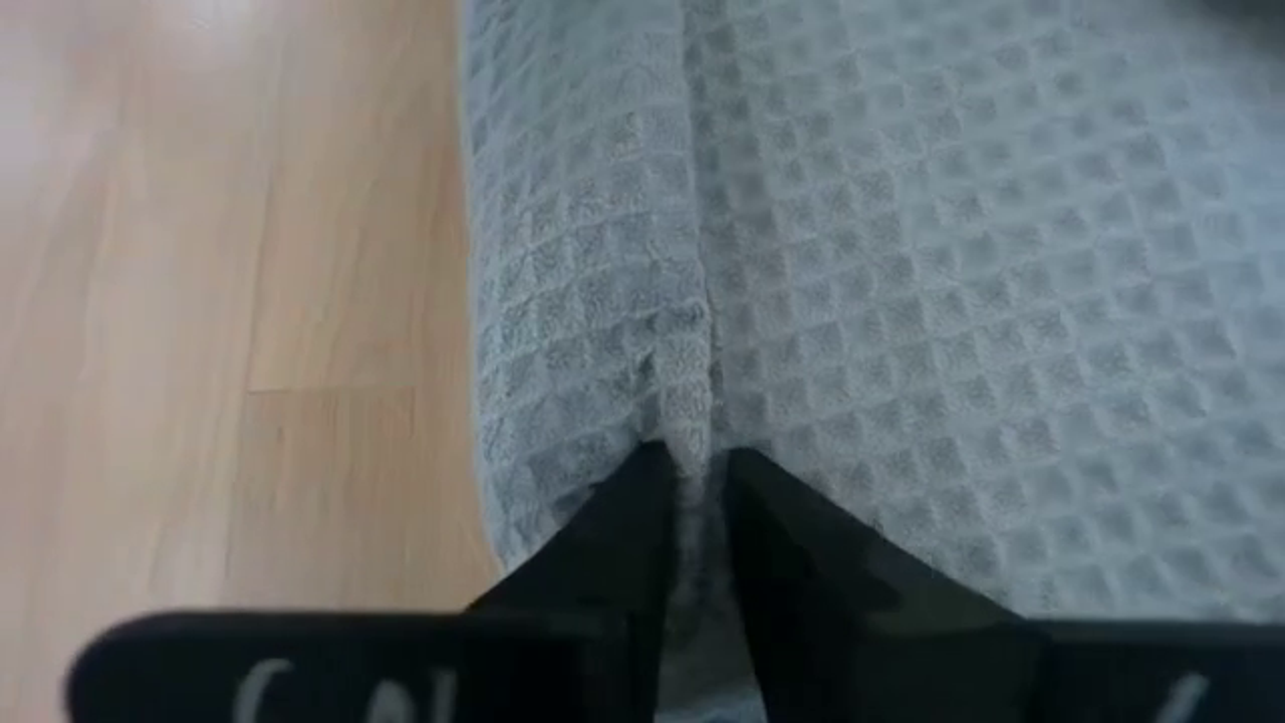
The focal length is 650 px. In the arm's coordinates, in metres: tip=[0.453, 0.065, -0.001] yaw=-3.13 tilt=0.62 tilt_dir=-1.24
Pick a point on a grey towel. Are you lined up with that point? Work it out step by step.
Grey towel: pixel (679, 410)
Spot straight below the gripper: (708, 475)
Gap right in the image: about -0.003 m
Gap up in the image: about 0.009 m
Image right, in the arm's axes = (cos(yaw), sin(yaw)) = (cos(-3.13), sin(-3.13)) = (-1.000, -0.012)
Image up, in the arm's axes = (-sin(yaw), cos(yaw)) = (0.012, -1.000)
Move = gap right * image right + gap up * image up = -0.003 * (-1.000, -0.012) + 0.009 * (0.012, -1.000) = (0.003, -0.009) m
Target = tip + move = (0.453, 0.065) + (0.003, -0.009) = (0.456, 0.056) m
Length of the move = sqrt(0.003^2 + (-0.009)^2) = 0.009 m
Lined up (within 0.02 m)? 0.009 < 0.02, so yes
